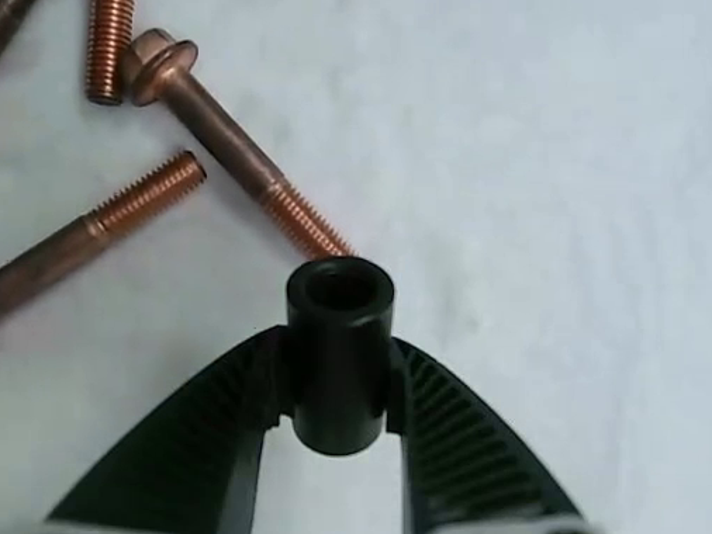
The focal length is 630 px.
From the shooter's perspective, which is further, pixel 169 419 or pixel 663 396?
pixel 663 396

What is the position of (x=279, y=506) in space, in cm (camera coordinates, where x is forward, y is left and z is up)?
(15.8, 1.9, -5.9)

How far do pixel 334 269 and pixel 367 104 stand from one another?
6.1cm

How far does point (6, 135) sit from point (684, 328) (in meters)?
0.181

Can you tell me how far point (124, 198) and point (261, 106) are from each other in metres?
0.041

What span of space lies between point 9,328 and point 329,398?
0.285 ft

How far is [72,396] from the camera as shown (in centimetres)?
15.6

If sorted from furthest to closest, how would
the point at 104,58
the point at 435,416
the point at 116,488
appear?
1. the point at 104,58
2. the point at 435,416
3. the point at 116,488

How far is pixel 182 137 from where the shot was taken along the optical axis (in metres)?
0.161

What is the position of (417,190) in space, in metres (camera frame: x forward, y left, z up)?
(0.165, -0.016, 0.020)

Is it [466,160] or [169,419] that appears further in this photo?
[466,160]

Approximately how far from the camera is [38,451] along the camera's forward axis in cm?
15.4

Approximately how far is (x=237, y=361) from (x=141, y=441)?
0.027 metres

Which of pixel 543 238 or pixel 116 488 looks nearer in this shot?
pixel 116 488

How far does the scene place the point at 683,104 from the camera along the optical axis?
0.172 m

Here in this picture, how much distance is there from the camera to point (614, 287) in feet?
0.550

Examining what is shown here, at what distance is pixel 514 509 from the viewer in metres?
0.085

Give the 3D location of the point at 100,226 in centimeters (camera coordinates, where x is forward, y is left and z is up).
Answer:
(15.1, 6.0, 1.0)

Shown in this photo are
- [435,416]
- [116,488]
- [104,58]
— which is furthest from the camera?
[104,58]

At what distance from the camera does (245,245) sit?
0.161m

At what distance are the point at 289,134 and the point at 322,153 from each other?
10mm

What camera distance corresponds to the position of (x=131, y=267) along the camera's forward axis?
159 mm

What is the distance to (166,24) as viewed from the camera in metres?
0.163
